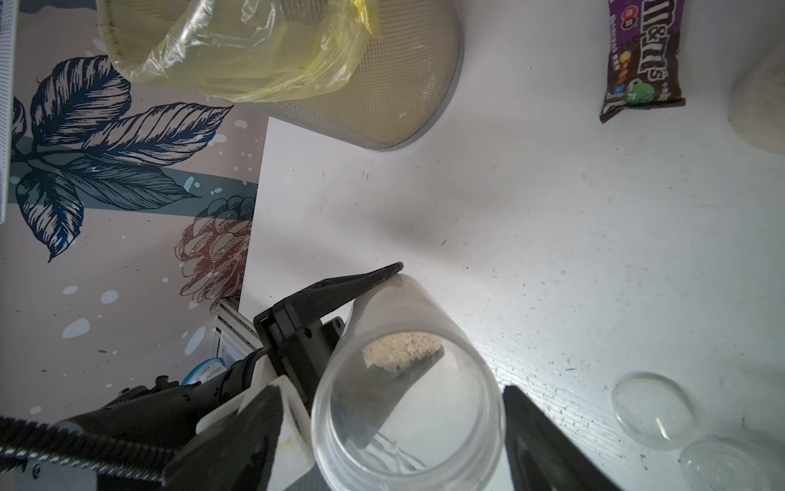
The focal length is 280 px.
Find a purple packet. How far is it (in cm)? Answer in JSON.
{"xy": [644, 21], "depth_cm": 24.5}
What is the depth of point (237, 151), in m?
0.608
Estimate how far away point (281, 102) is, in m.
0.236
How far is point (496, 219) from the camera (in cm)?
33.3
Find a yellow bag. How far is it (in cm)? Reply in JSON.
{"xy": [233, 50], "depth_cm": 15.7}
